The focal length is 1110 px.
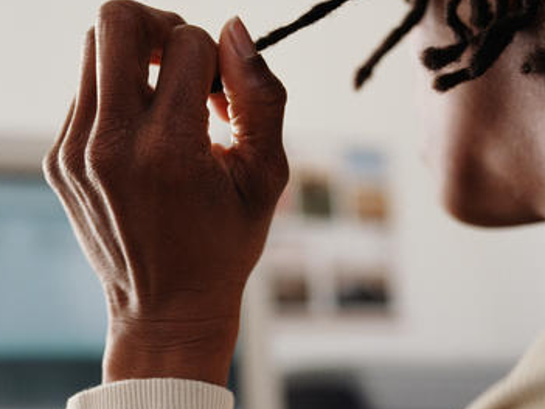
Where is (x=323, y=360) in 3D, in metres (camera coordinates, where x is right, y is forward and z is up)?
(0.07, 1.60, -0.23)

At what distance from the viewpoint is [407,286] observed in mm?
1709

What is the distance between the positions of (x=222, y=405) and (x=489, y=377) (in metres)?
0.99

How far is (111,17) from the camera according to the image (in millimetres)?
559

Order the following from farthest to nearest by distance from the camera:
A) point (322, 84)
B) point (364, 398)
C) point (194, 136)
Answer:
point (322, 84)
point (364, 398)
point (194, 136)

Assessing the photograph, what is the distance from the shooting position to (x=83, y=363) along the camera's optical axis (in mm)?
1244

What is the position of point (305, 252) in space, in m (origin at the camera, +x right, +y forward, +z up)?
(0.05, 1.64, -0.07)

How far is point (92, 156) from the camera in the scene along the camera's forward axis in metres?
0.54

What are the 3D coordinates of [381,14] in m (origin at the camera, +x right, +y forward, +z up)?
(0.16, 1.66, 0.28)

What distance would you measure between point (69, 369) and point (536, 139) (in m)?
0.76

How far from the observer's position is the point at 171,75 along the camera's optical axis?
1.83 ft

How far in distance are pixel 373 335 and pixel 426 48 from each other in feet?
3.51

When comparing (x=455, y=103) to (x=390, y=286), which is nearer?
(x=455, y=103)

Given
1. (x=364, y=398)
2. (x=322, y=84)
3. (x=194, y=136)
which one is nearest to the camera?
(x=194, y=136)

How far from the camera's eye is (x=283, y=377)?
1454 millimetres

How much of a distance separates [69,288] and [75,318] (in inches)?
1.4

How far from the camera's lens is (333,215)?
168 centimetres

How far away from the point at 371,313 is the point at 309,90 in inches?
13.6

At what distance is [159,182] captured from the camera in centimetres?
54

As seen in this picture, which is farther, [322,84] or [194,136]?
[322,84]

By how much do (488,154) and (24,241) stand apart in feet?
2.39

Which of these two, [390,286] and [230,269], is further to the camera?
[390,286]

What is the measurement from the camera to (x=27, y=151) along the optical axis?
1.27 meters
